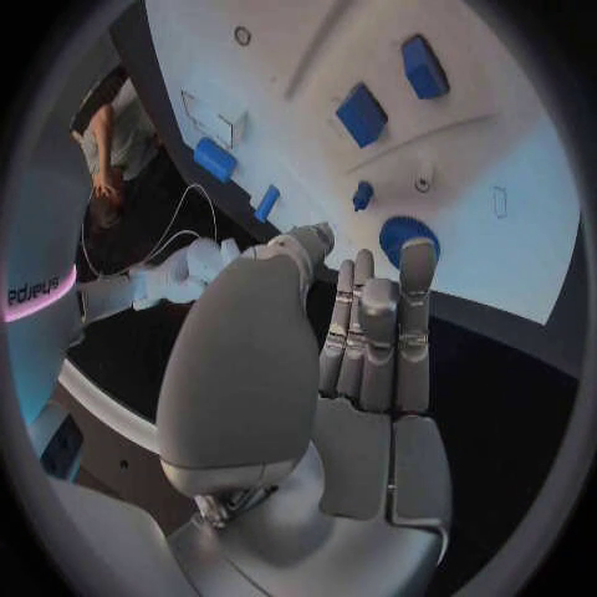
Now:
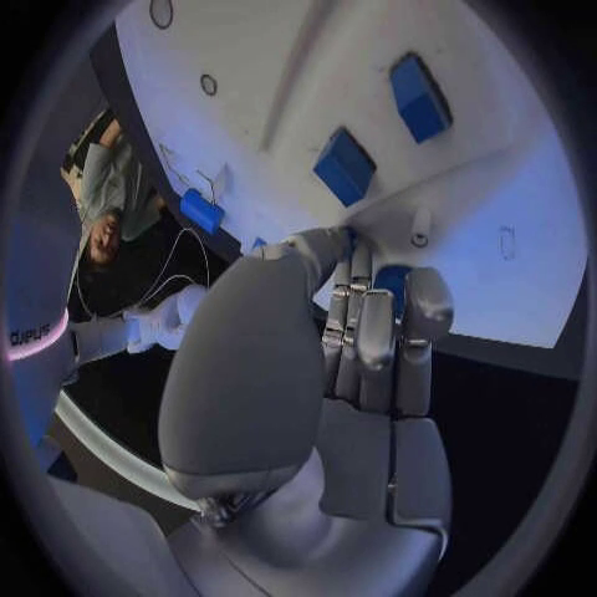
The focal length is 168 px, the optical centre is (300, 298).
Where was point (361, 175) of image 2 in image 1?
[375, 125]
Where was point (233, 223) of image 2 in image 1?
[245, 173]
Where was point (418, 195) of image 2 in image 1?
[422, 147]
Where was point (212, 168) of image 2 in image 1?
[233, 113]
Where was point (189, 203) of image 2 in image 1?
[203, 152]
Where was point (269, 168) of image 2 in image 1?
[290, 115]
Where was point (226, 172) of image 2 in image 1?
[246, 120]
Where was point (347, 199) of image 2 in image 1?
[362, 141]
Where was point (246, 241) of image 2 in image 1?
[257, 192]
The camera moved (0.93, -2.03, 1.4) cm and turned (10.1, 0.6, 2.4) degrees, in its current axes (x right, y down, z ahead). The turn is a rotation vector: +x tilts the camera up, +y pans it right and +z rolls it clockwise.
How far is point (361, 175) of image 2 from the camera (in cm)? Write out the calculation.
Match in image 1: (375, 125)
Lens distortion: too large to triangulate
Estimated depth ≈ 6.0 cm
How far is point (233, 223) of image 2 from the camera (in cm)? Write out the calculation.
Match in image 1: (245, 173)
Lens distortion: too large to triangulate
Estimated depth ≈ 22.4 cm
